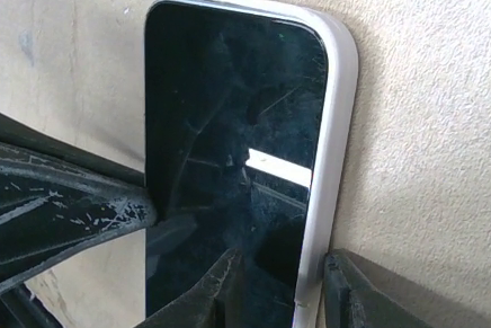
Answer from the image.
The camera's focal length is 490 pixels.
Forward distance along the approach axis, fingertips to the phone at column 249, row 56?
0.036 meters or so.
